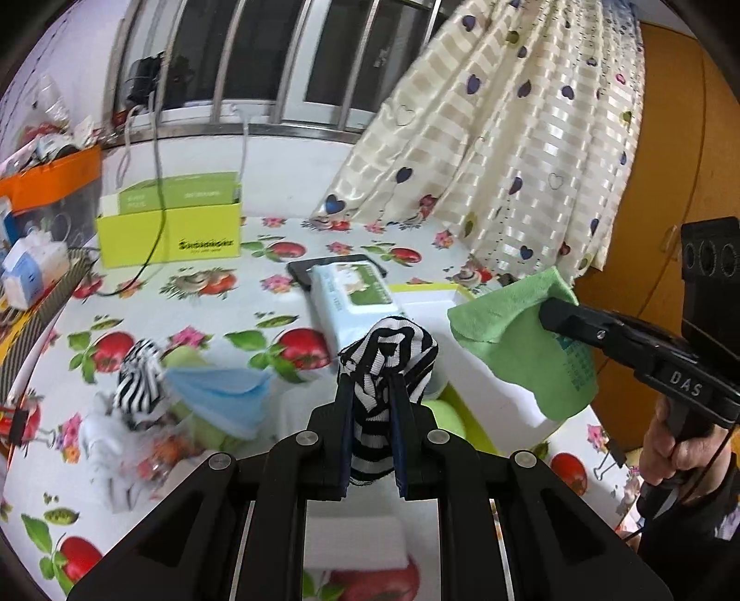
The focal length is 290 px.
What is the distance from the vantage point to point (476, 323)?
0.543ft

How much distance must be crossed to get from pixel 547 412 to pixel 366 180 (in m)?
0.568

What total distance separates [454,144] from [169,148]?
628mm

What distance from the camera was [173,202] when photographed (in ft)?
1.112

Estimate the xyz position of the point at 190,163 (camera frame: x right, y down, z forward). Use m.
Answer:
(-0.377, -0.312, 0.458)

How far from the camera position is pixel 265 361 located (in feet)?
0.949

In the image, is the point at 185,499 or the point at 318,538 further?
the point at 318,538

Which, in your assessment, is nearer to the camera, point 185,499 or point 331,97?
point 185,499

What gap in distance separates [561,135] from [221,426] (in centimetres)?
96.1

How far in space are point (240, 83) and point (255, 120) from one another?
0.443ft

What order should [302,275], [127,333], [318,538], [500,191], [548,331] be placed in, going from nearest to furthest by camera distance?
[548,331] → [318,538] → [127,333] → [302,275] → [500,191]

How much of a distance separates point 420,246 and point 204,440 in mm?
573

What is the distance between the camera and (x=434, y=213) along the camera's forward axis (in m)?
0.682

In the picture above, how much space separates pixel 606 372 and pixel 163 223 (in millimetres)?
1333

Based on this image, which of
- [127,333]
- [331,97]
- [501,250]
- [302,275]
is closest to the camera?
[127,333]

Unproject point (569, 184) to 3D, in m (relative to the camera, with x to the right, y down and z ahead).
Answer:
(0.599, -0.375, 0.629)

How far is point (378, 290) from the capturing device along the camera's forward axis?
0.326 meters

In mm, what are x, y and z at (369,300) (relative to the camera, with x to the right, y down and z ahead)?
(2, -11, 309)

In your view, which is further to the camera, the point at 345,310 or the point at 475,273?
the point at 475,273

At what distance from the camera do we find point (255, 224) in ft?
1.855

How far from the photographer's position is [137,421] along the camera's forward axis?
18.5cm

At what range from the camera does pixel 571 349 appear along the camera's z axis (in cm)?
13.5

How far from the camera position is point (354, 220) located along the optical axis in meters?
0.661
